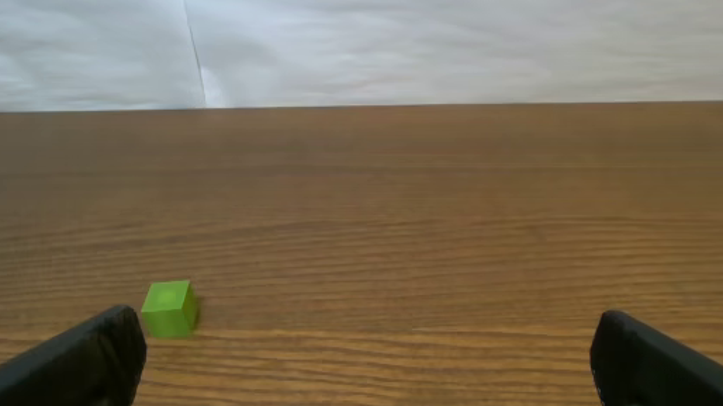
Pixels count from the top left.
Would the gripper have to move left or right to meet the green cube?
I'm going with left.
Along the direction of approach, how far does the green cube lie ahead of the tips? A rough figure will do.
Approximately 154mm.
